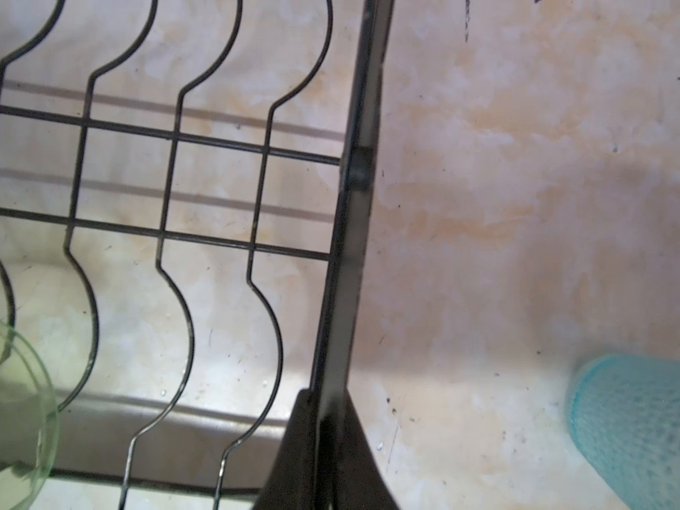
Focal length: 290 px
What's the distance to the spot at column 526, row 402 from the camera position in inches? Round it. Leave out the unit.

6

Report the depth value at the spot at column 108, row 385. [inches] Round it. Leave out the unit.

5

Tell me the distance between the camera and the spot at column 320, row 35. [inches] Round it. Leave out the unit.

5

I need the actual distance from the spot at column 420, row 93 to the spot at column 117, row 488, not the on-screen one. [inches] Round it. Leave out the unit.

9

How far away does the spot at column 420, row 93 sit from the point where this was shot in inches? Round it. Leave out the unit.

5

